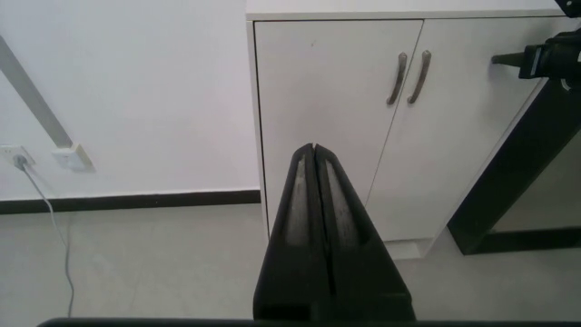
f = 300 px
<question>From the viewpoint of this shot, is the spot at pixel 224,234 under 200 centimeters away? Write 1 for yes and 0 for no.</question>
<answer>1</answer>
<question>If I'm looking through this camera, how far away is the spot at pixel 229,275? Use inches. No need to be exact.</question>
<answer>About 35 inches from the camera.</answer>
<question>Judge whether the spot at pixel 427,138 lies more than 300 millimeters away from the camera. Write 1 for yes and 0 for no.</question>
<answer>1</answer>
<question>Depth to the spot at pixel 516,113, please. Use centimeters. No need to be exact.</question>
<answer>It's roughly 53 centimeters from the lens.</answer>
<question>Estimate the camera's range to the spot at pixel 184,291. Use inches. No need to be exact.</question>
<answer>34 inches or so.</answer>
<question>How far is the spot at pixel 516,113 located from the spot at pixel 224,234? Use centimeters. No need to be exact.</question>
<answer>Roughly 82 centimeters in a straight line.</answer>
